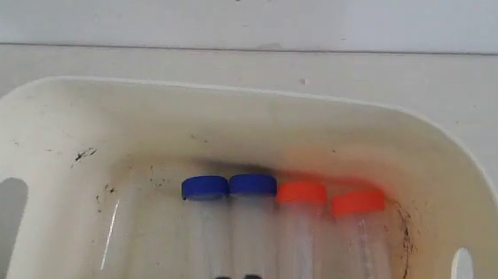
the blue cap @ (209, 187) depth (from camera) (cm): 31
the blue cap @ (209, 187) actual length (cm): 3
